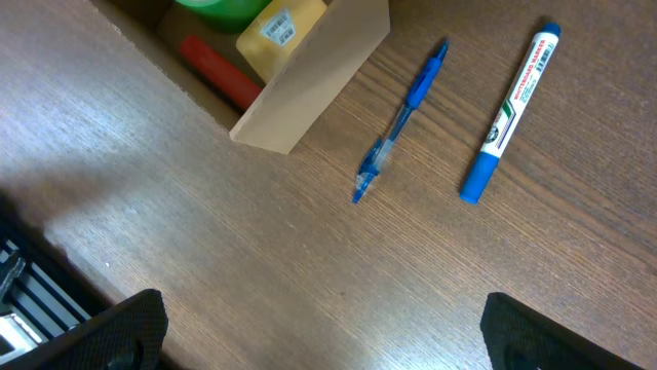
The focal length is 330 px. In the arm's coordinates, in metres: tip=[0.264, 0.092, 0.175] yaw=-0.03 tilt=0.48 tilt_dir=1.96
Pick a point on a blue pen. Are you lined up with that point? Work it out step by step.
Blue pen: at (373, 163)
Where the gripper would land: (372, 228)
Gap right in the image: about 0.000 m
Gap up in the image: about 0.053 m
Image right, in the arm's axes = (cos(yaw), sin(yaw)) = (cos(-0.03), sin(-0.03)) = (1.000, -0.030)
Image up, in the arm's axes = (-sin(yaw), cos(yaw)) = (0.030, 1.000)
Move = gap right * image right + gap up * image up = 0.000 * (1.000, -0.030) + 0.053 * (0.030, 1.000) = (0.002, 0.053) m
Goal = tip + move = (0.264, 0.092) + (0.002, 0.053) = (0.266, 0.145) m
Distance to move = sqrt(0.002^2 + 0.053^2) = 0.053 m
Lined up (within 0.02 m)? 0.053 >= 0.02, so no
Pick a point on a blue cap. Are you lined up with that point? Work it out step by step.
Blue cap: at (487, 160)
Where the gripper would land: (372, 228)
Gap right in the image: about 0.084 m
Gap up in the image: about 0.055 m
Image right, in the arm's axes = (cos(yaw), sin(yaw)) = (cos(-0.03), sin(-0.03)) = (1.000, -0.030)
Image up, in the arm's axes = (-sin(yaw), cos(yaw)) = (0.030, 1.000)
Move = gap right * image right + gap up * image up = 0.084 * (1.000, -0.030) + 0.055 * (0.030, 1.000) = (0.086, 0.052) m
Goal = tip + move = (0.264, 0.092) + (0.086, 0.052) = (0.350, 0.144) m
Distance to move = sqrt(0.086^2 + 0.052^2) = 0.100 m
Lined up (within 0.02 m)? 0.100 >= 0.02, so no
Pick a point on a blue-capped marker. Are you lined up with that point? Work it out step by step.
Blue-capped marker: at (546, 39)
Where the gripper would land: (372, 228)
Gap right in the image: about 0.124 m
Gap up in the image: about 0.141 m
Image right, in the arm's axes = (cos(yaw), sin(yaw)) = (cos(-0.03), sin(-0.03)) = (1.000, -0.030)
Image up, in the arm's axes = (-sin(yaw), cos(yaw)) = (0.030, 1.000)
Move = gap right * image right + gap up * image up = 0.124 * (1.000, -0.030) + 0.141 * (0.030, 1.000) = (0.128, 0.137) m
Goal = tip + move = (0.264, 0.092) + (0.128, 0.137) = (0.392, 0.229) m
Distance to move = sqrt(0.128^2 + 0.137^2) = 0.187 m
Lined up (within 0.02 m)? 0.187 >= 0.02, so no
